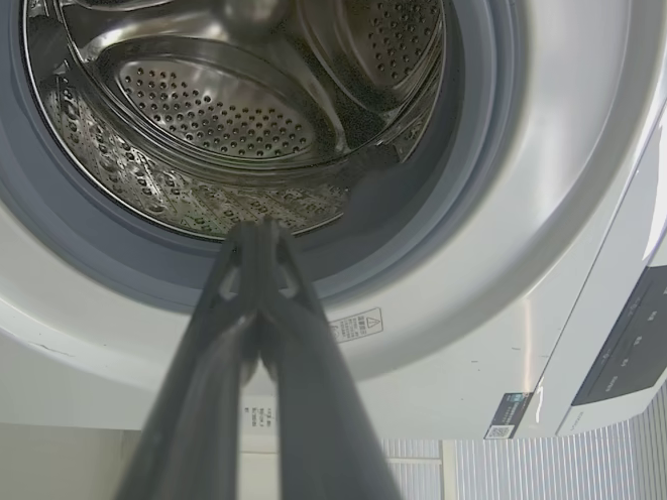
[request] Nearer to camera: the spot at column 67, row 451, or the spot at column 319, row 66?
[reply] spot at column 319, row 66
[request] How far away does the spot at column 101, row 380 sit from the point where this was shot in m? No need to be exact. Just the number.
[reply] 0.40
[request] Compute the depth of the spot at column 36, row 377 in camera coordinates. Give it in m. No need to be exact. Just the number.
[reply] 0.40
[request] For the log: distance between the spot at column 319, row 66 and the spot at column 208, row 127 in m? No need to be exact. Just the number.
[reply] 0.18
[request] Is the spot at column 340, row 217 nearer than 0.32 metres to the camera or not? (Y/N)
[reply] N
[request] Distance between the spot at column 340, row 217 and the spot at column 237, row 137 please
Give it in m. No need to be exact. Just the number.
[reply] 0.34
[request] What's the as-the-crow-flies distance from the spot at column 67, row 451 to the spot at column 36, row 377 in m? No need to be exact. Just the number.
[reply] 0.89
[request] how about the spot at column 237, row 137, is it farther than 1 metre from the camera
(Y/N)
[reply] N
